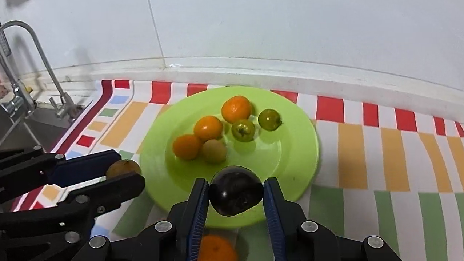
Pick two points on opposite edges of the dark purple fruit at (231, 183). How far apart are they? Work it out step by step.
True span ≈ 2.6 cm
Edge pixels: (224, 168), (245, 211)
Span in the image = √((245 − 224)² + (211 − 168)²) = 48 px
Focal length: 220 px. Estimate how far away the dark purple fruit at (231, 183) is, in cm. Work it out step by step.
Distance from the camera = focal length × true span ÷ span in the image = 220 × 2.6 ÷ 48 = 11.9 cm
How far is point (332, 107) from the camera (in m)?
0.312
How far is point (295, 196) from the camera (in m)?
0.206
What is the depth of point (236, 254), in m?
0.170
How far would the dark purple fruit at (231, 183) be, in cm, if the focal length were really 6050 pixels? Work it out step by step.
Distance from the camera = focal length × true span ÷ span in the image = 6050 × 2.6 ÷ 48 = 327.7 cm
